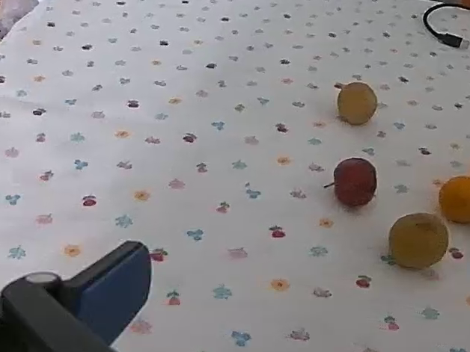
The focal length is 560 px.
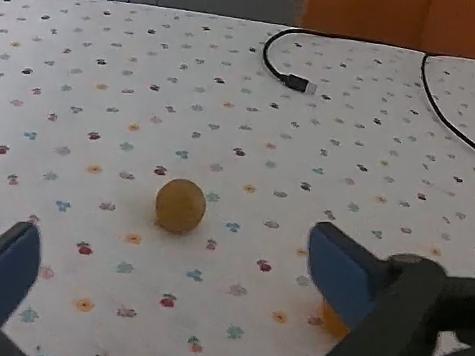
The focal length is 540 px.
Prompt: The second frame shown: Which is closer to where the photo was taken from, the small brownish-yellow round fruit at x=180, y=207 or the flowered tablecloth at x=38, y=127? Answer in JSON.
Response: {"estimate": "small brownish-yellow round fruit"}

